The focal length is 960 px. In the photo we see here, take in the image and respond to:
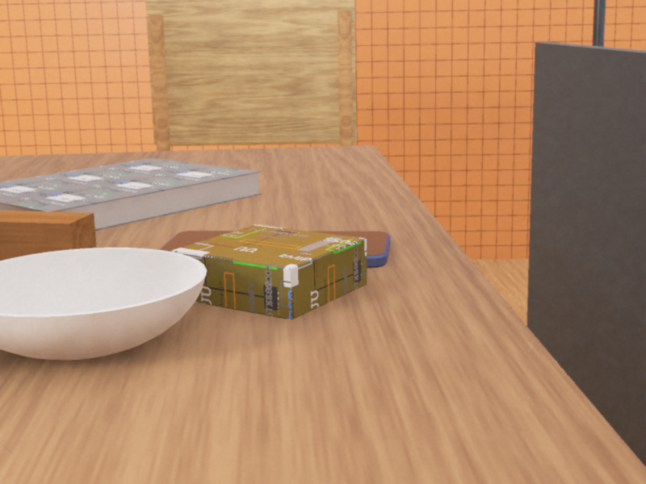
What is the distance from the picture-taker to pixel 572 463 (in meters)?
0.338

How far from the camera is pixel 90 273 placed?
1.724 feet

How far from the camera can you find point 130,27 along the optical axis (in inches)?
122.48

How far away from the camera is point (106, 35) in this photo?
3121mm

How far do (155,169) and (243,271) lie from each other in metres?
0.389

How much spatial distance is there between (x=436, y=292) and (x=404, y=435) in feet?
0.633

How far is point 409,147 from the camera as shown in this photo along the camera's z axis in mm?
3154

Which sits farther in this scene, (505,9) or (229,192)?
(505,9)

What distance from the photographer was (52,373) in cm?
43.5

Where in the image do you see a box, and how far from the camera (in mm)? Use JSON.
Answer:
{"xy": [278, 269], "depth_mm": 500}

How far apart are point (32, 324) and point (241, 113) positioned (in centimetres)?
158.6

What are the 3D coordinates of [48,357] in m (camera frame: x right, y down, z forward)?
(-0.125, 0.053, 0.437)

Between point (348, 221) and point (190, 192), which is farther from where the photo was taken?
point (190, 192)

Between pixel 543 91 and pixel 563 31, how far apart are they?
2033mm

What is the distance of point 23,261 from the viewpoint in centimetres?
51.3

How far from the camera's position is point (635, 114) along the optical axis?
0.856 meters

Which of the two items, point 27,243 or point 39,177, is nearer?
point 27,243

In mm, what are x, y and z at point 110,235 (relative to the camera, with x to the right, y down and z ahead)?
(-157, -4, 709)
